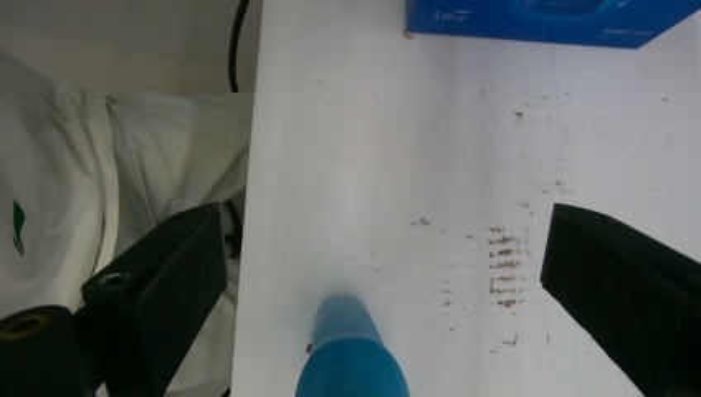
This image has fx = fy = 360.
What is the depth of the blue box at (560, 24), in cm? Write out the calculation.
Physical size ≈ 24.6 cm
Edge pixels: (405, 24), (677, 24)
Size in the image = 677 - 405 = 272 px
Distance from the camera = focal length · physical size / size in the image = 360 · 24.6 / 272 = 32.6 cm
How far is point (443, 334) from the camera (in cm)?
31.4
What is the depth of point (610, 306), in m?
0.075
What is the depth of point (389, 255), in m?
0.324
